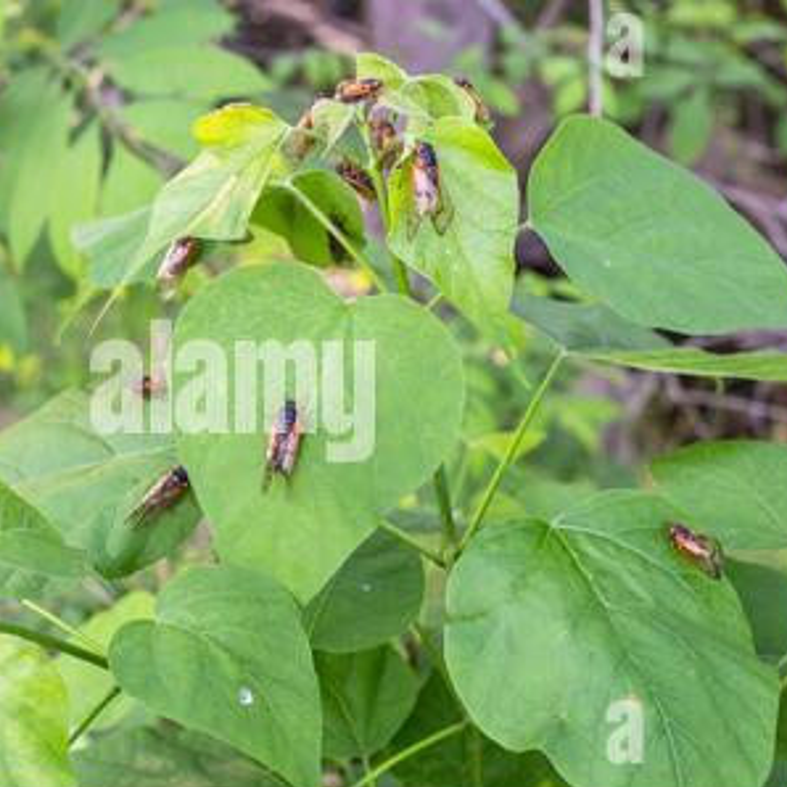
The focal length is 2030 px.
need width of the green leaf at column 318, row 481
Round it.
approx. 4 inches
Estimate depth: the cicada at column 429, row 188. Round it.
approx. 30 inches
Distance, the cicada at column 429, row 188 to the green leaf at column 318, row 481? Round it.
approx. 5 inches
